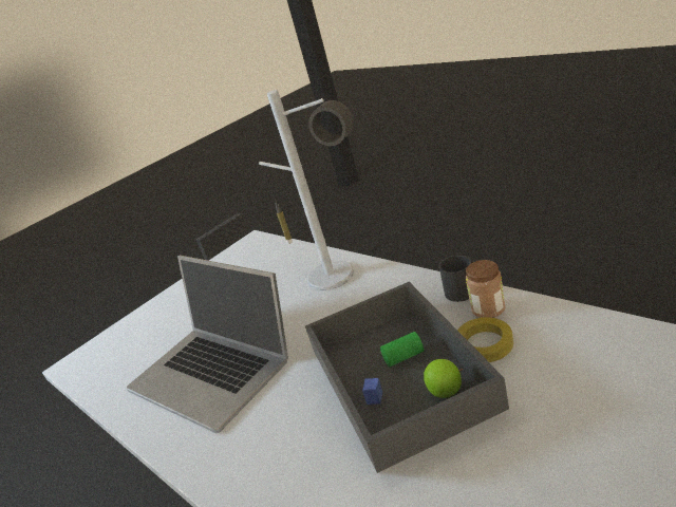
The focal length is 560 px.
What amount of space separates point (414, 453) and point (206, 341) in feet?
2.133

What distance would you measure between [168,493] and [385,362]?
113.8 cm

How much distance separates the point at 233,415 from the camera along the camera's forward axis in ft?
3.806

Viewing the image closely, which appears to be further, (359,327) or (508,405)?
(359,327)

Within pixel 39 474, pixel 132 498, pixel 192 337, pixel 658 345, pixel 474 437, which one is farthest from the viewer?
pixel 39 474

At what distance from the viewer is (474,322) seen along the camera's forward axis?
3.892 ft

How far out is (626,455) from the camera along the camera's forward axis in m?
0.864

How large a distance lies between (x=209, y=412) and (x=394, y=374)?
0.395 meters

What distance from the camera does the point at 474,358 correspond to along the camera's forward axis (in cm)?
103.3

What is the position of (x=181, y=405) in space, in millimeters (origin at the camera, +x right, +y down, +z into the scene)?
(-341, 330, 1224)

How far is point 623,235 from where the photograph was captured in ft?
8.165

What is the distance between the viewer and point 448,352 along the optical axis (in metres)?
1.161

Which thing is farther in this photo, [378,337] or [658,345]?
[378,337]

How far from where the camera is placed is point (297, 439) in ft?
3.498

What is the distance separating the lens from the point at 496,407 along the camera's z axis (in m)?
0.986

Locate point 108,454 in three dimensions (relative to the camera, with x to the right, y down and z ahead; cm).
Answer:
(-87.3, 76.4, 213.8)

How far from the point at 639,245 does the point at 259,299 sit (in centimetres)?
185.3
